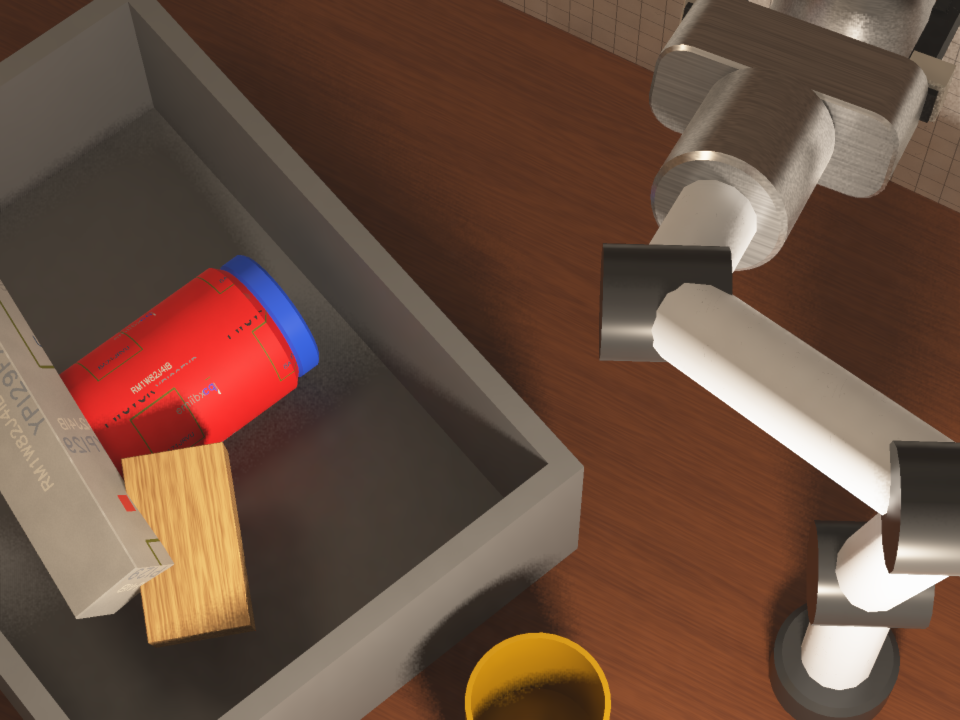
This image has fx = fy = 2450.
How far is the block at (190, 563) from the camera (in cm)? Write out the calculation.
True span ≈ 10.1 cm
Edge pixels: (173, 450), (202, 639)
Apparent span = √((202 - 173)² + (639 - 450)²) = 191 px
Distance = focal length · true span / apparent span = 2450 · 10.1 / 191 = 129.6 cm
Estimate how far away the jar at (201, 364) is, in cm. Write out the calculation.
True span ≈ 13.2 cm
Edge pixels: (98, 438), (290, 301)
Apparent span = √((290 - 98)² + (438 - 301)²) = 236 px
Distance = focal length · true span / apparent span = 2450 · 13.2 / 236 = 137.0 cm
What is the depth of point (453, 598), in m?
1.297
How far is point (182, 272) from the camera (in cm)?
146.3
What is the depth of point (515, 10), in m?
1.543
